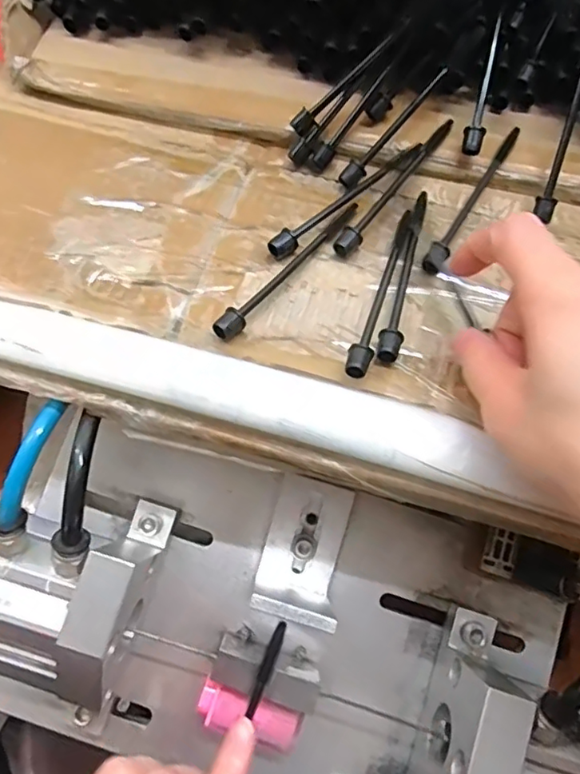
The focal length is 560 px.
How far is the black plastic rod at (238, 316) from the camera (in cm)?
25.9
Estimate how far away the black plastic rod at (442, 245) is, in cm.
27.9
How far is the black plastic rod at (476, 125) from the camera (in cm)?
28.4
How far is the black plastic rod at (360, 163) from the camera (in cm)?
28.5
